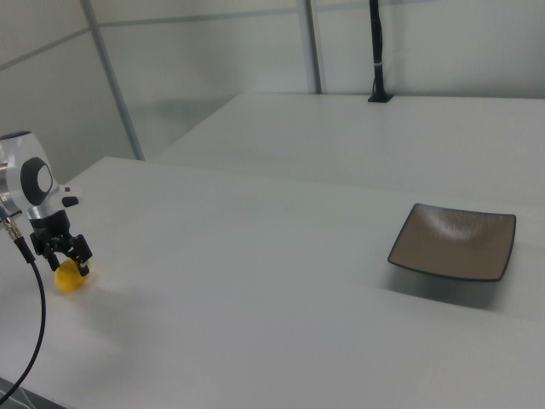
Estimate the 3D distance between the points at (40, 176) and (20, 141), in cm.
8.7
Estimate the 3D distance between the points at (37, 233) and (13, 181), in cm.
19.6
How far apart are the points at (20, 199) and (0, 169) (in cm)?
7.0
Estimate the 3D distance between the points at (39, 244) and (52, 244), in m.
0.052
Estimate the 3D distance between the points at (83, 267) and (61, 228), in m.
0.106
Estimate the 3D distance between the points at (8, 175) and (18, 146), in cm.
7.6
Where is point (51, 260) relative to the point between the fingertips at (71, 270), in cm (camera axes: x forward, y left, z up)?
0.1, 4.7, 2.4
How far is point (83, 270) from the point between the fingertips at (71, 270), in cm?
5.6
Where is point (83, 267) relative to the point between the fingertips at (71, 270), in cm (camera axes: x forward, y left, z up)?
-3.9, -4.4, 1.1
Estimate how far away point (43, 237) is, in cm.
113.2
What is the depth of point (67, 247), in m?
1.165
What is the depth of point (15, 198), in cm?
97.6
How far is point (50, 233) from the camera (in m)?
1.129
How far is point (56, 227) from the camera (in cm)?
113.0
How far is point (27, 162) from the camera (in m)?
1.004
